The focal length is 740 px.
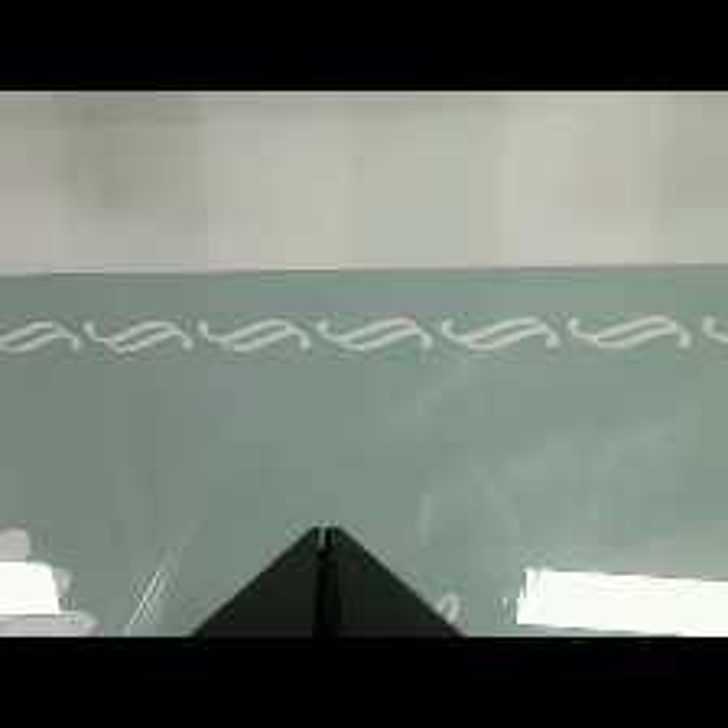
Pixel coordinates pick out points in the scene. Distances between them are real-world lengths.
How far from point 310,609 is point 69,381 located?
0.137 m

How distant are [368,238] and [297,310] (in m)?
0.031

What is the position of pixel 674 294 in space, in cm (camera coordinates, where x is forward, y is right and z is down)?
(21.7, 10.4, -3.2)

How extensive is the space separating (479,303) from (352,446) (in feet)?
0.203

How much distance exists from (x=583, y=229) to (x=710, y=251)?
0.036 meters

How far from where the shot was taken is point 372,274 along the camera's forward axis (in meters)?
0.225

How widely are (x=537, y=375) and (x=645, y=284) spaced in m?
0.040

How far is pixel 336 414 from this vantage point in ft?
0.796

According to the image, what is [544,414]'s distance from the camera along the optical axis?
23.5cm

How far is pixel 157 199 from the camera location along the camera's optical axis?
8.77 inches

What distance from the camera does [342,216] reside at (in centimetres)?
21.9

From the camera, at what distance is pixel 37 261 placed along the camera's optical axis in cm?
23.4

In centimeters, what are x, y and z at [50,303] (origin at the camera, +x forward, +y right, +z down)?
(23.9, -8.5, -3.2)

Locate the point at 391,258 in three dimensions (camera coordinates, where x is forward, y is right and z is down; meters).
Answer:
(0.222, 0.023, -0.044)

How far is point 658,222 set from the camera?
21.0 centimetres

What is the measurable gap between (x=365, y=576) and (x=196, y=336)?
110mm

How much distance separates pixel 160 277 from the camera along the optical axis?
0.231 m

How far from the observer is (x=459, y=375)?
0.765 ft
